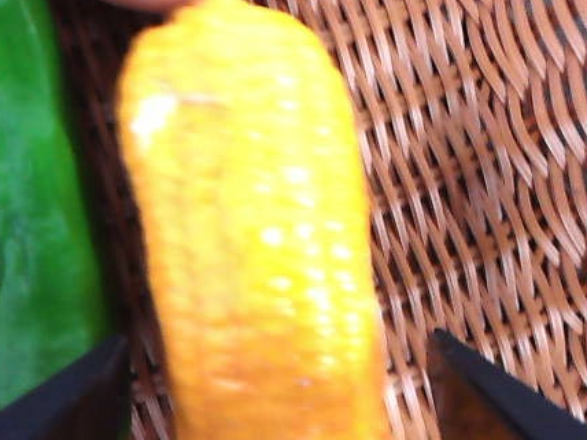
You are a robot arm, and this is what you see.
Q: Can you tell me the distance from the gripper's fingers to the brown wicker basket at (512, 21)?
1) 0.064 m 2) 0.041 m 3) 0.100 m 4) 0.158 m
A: 3
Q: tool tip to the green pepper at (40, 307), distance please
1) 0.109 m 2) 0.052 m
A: 2
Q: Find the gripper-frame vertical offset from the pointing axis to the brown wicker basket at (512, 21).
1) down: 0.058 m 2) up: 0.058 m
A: 2
